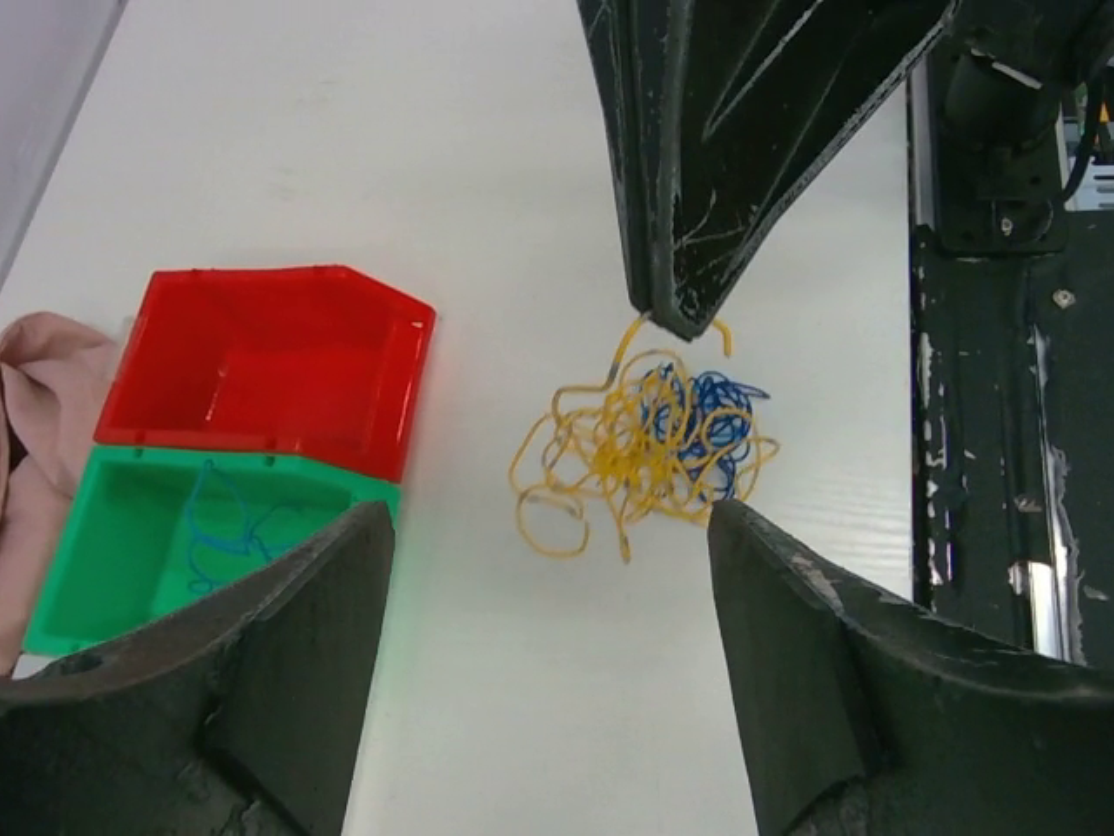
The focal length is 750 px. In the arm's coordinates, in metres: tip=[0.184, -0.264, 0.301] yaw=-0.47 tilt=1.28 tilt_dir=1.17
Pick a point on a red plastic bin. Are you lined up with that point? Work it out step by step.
Red plastic bin: pixel (272, 364)
Going straight down, the gripper lands at: (680, 650)
Offset right in the picture ≈ -0.273 m
Offset up in the picture ≈ 0.202 m
Picture right, in the arm's axes = (cos(yaw), sin(yaw)) = (cos(-0.47), sin(-0.47)) = (0.892, -0.453)
Picture up, in the arm's axes = (-sin(yaw), cos(yaw)) = (0.453, 0.892)
Move = offset right · picture right + offset up · picture up = -0.273 · (0.892, -0.453) + 0.202 · (0.453, 0.892) = (-0.152, 0.304) m
New position = tip + move = (0.184, -0.264) + (-0.152, 0.304) = (0.032, 0.040) m
Distance to move = √((-0.152)² + 0.304²) = 0.340 m
Lined up (within 0.02 m)? 0.340 ≥ 0.02, so no
